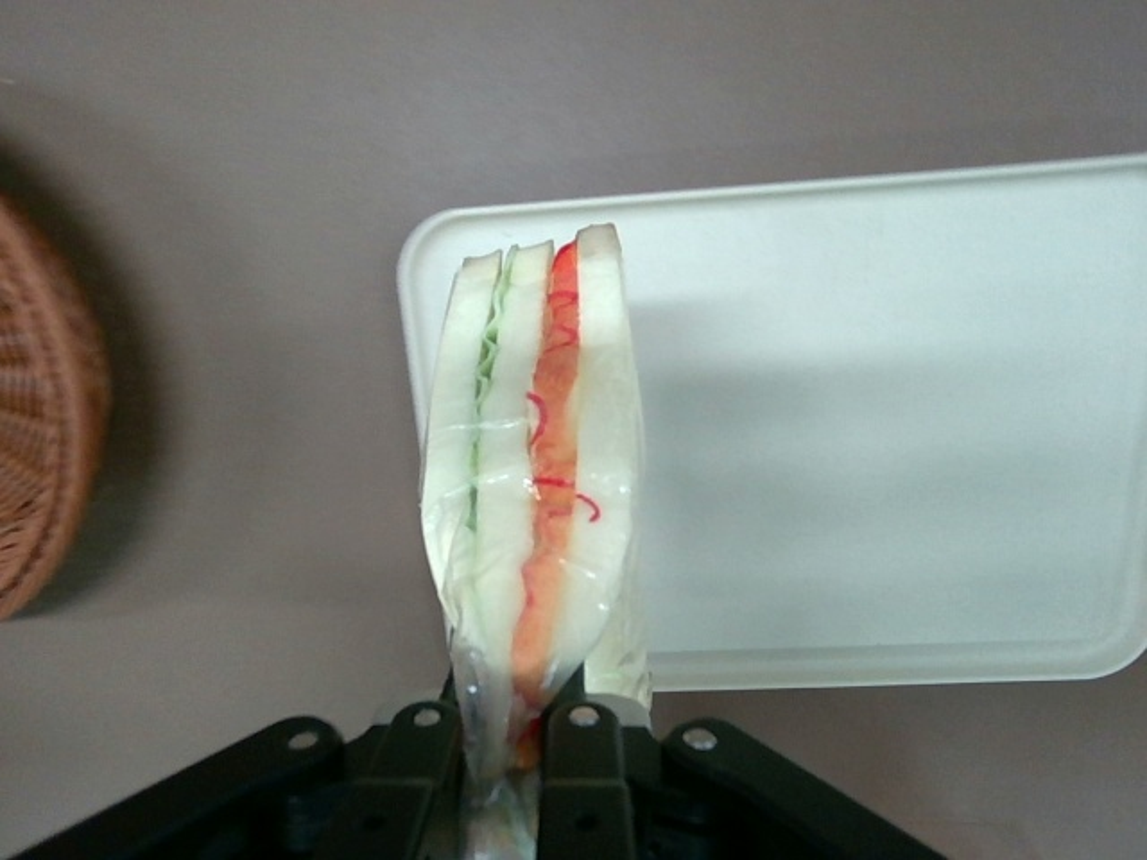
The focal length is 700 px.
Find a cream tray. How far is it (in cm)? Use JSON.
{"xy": [895, 414], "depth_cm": 35.1}
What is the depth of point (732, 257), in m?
0.336
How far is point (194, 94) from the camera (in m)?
0.333
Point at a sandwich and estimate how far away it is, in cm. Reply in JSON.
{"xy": [534, 493], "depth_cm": 14.4}
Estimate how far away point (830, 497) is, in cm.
36.5
